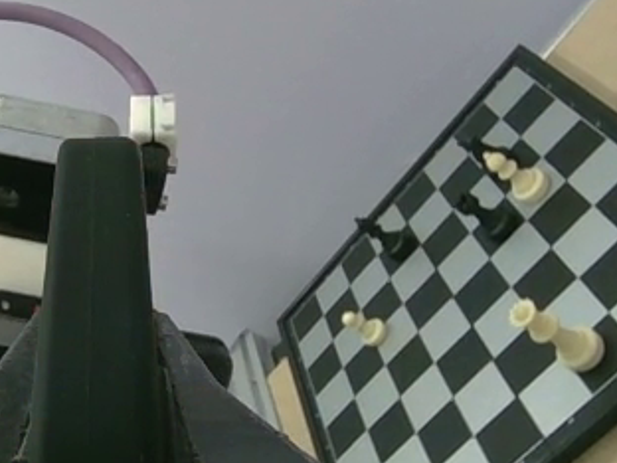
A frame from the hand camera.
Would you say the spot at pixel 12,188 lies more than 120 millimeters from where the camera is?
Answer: Yes.
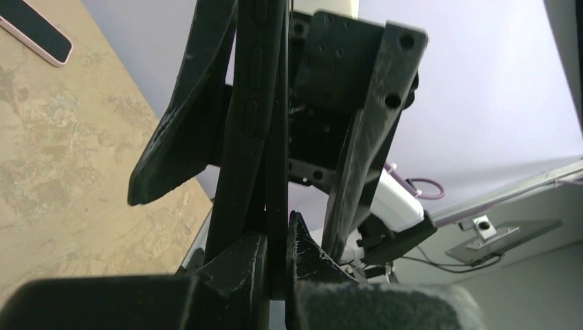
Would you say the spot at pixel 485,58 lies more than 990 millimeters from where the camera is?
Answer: No.
